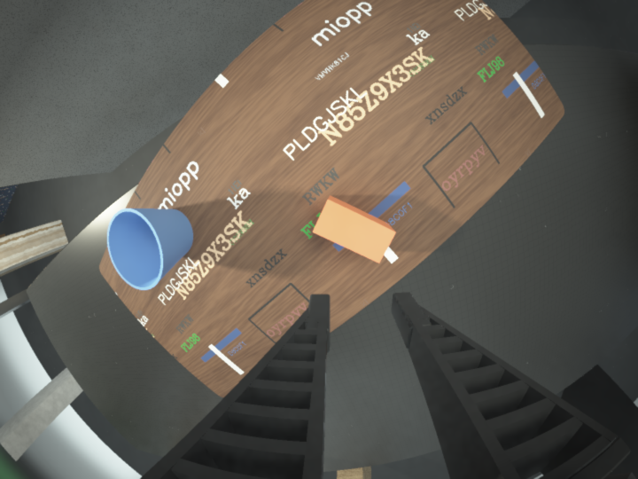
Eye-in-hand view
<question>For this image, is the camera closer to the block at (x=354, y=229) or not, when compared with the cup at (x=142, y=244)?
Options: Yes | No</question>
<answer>Yes</answer>
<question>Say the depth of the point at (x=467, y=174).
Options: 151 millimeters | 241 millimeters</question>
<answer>241 millimeters</answer>
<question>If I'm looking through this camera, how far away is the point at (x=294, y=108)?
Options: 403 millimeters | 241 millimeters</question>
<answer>241 millimeters</answer>
